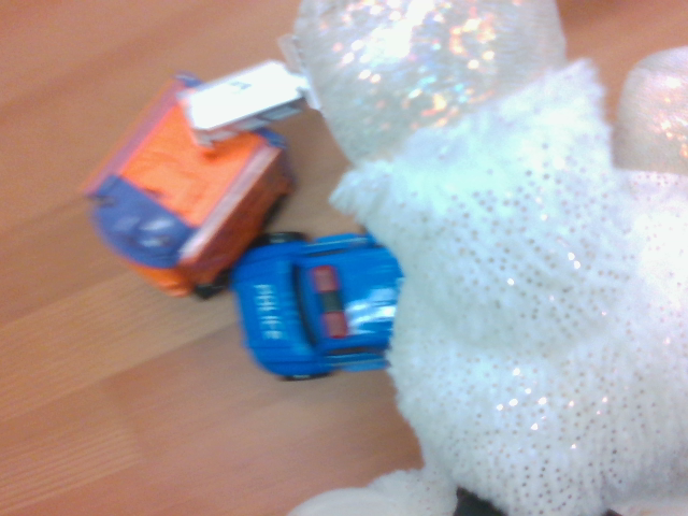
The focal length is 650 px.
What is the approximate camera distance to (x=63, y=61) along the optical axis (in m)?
0.330

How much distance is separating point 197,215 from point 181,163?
21 mm

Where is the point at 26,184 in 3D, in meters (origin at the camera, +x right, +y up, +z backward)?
(-0.158, 0.033, -0.325)

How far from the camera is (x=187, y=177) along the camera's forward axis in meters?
0.249

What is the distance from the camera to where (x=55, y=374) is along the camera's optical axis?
312 millimetres

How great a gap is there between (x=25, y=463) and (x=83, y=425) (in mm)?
33

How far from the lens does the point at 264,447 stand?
0.299m

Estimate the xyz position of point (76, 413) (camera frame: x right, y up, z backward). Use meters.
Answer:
(-0.126, -0.076, -0.308)

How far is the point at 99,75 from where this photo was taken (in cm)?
32.7

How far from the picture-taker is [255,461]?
0.298 m

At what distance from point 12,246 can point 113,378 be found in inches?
3.29

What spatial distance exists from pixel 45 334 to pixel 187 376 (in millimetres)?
73

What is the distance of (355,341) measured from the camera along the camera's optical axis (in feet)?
0.804

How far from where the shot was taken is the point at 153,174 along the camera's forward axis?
24.9cm

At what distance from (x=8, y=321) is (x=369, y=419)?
18.0cm

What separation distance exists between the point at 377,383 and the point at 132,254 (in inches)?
4.87

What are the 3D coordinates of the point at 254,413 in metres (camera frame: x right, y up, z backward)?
(-0.042, -0.074, -0.301)

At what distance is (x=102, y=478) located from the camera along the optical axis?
30.3cm
